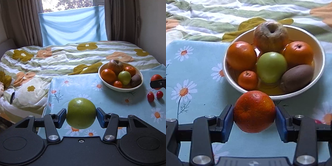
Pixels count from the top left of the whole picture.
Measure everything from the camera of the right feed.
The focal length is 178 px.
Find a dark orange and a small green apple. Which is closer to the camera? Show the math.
Dark orange: pixel (254, 111), depth ≈ 12.4 cm
Small green apple: pixel (271, 67), depth ≈ 29.6 cm
Compare the depths: 12.4 < 29.6
Closer to the camera: dark orange
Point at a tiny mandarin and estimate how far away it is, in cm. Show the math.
Pixel: (247, 79)
Edges: (237, 81), (258, 79)
Size in the image = √((258 - 237)² + (81 - 79)²) = 21 px
Real size ≈ 3.7 cm
Distance = focal length × real size / size in the image = 178 × 3.7 / 21 = 31.4 cm
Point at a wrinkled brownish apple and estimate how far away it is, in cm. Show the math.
Pixel: (271, 36)
Edges: (253, 37), (288, 36)
Size in the image = √((288 - 253)² + (37 - 36)²) = 35 px
Real size ≈ 6.8 cm
Distance = focal length × real size / size in the image = 178 × 6.8 / 35 = 34.6 cm
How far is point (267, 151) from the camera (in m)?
0.24
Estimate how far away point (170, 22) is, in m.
0.96
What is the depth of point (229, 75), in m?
0.32
